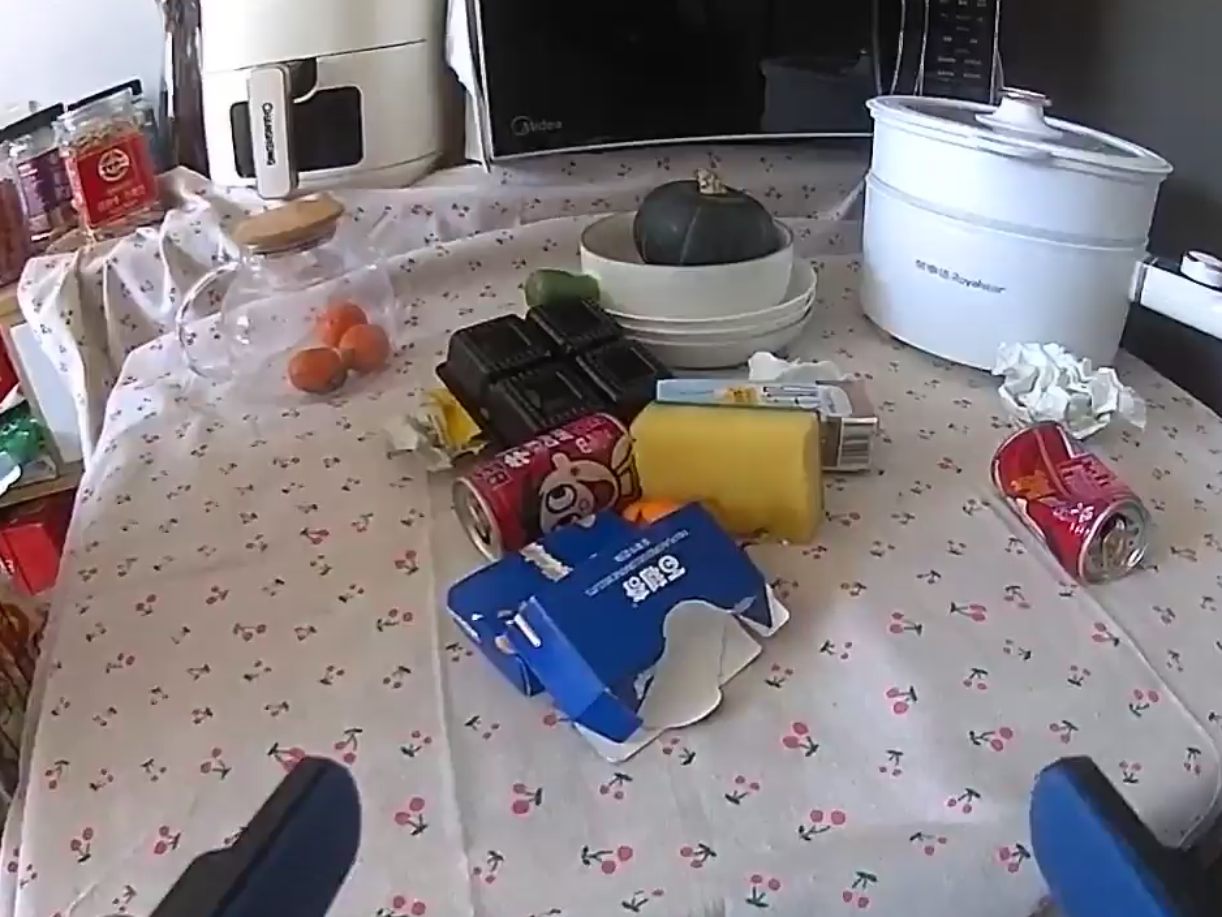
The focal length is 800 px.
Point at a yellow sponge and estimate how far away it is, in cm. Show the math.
Pixel: (752, 464)
Edges: (637, 468), (823, 476)
Span in the image = sqrt((823 - 637)**2 + (476 - 468)**2) = 186 px
Physical span ~ 9.0 cm
Distance from the camera = focal length * physical span / span in the image = 800 * 9.0 / 186 = 38.7 cm
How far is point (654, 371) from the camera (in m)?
0.460
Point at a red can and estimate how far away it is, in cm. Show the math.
Pixel: (579, 469)
Edges: (528, 440), (563, 523)
Span in the image = sqrt((563 - 528)**2 + (523 - 440)**2) = 90 px
Physical span ~ 4.4 cm
Distance from the camera = focal length * physical span / span in the image = 800 * 4.4 / 90 = 39.1 cm
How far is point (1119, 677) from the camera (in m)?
0.312
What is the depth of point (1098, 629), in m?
0.338
